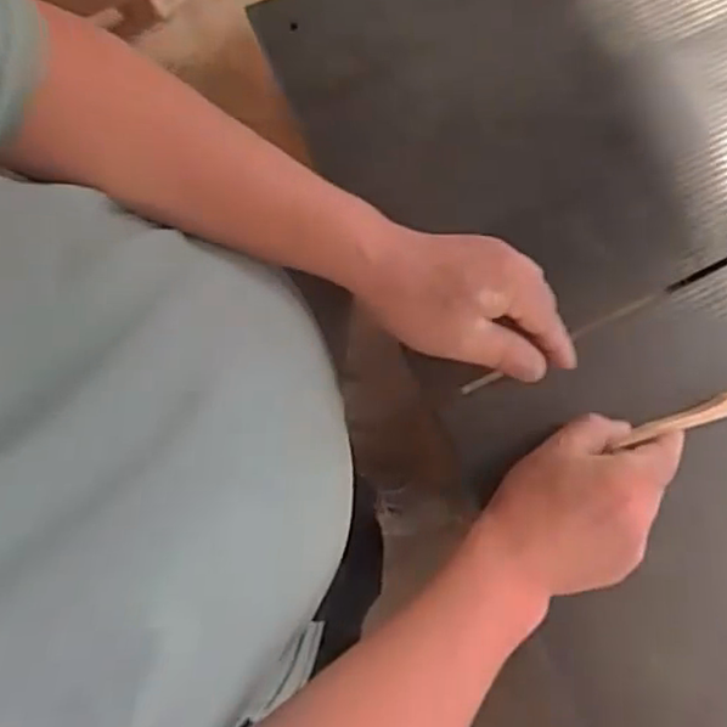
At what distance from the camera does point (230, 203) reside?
431mm

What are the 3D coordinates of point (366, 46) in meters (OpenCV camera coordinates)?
(0.002, -0.238, 0.565)

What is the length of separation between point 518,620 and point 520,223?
0.264m

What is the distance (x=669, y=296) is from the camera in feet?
1.806

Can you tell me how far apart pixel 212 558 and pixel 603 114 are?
0.405 meters

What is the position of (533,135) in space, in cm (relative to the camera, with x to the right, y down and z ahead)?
(12.5, -16.9, 55.3)

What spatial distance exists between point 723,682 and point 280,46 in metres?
0.532

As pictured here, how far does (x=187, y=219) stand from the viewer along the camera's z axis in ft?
1.450

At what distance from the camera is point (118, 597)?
0.976 feet

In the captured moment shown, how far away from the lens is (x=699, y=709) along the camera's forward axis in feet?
1.718

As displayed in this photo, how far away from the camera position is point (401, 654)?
0.450 m

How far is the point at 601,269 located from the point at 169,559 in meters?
0.364

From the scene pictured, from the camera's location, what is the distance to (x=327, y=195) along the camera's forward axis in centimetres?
43.7

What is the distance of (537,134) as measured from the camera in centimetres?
55.3

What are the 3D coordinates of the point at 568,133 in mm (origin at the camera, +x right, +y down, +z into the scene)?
(151, -171, 551)

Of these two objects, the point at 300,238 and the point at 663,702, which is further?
the point at 663,702

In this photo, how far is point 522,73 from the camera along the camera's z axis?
0.551 meters

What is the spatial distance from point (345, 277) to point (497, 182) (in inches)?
6.72

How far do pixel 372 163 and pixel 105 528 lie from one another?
0.363 m

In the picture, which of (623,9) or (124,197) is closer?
(124,197)
